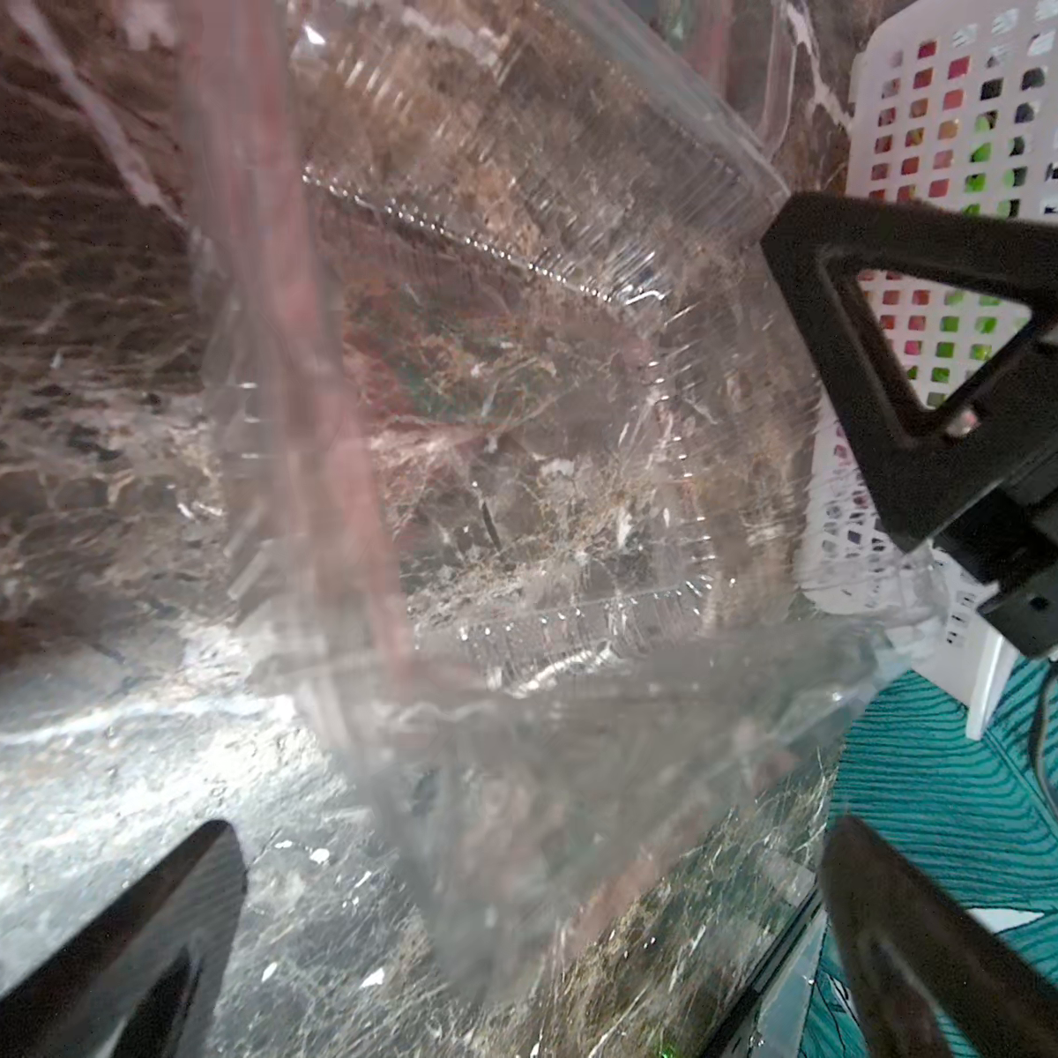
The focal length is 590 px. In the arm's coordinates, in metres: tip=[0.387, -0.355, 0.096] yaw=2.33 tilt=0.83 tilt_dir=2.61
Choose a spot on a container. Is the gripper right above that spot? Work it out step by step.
Container: pixel (518, 458)
Where the gripper would land: (306, 676)
Offset right in the picture ≈ 0.071 m
Offset up in the picture ≈ 0.041 m
Picture right, in the arm's axes = (cos(yaw), sin(yaw)) = (cos(2.33), sin(2.33)) = (-0.688, 0.725)
Picture up, in the arm's axes = (-sin(yaw), cos(yaw)) = (-0.725, -0.688)
Move = offset right × picture right + offset up × picture up = 0.071 × (-0.688, 0.725) + 0.041 × (-0.725, -0.688) = (-0.079, 0.023) m
Goal = tip + move = (0.387, -0.355) + (-0.079, 0.023) = (0.308, -0.332) m
Length of the move = √((-0.079)² + 0.023²) = 0.082 m
Lined up (within 0.02 m)? 0.082 ≥ 0.02, so no
